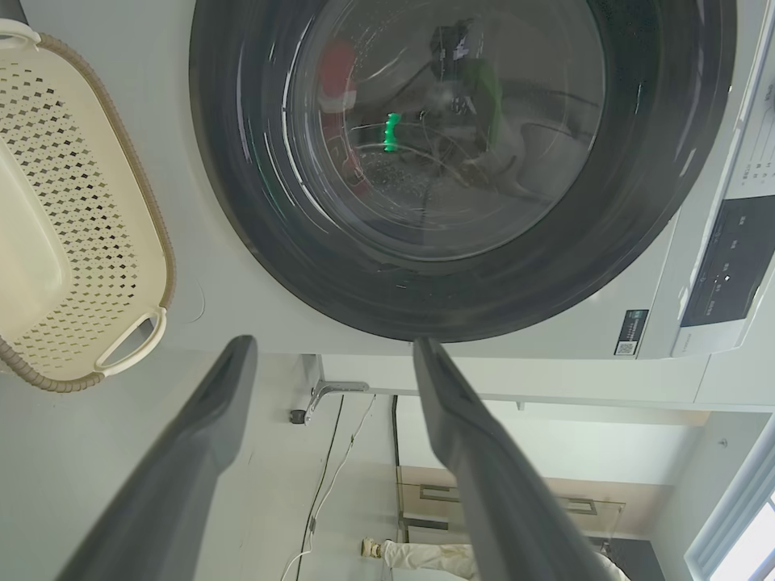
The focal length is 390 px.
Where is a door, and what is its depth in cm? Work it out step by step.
Position in the image: (649, 202)
Edges: (207, 171), (700, 171)
Size in pixels = 700 - 207 = 493 px
Real size ≈ 43.6 cm
Depth = focal length × real size / size in pixels = 390 × 43.6 / 493 = 34.5 cm
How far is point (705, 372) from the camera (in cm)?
93.6
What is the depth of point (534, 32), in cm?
34.8
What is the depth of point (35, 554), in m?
0.43
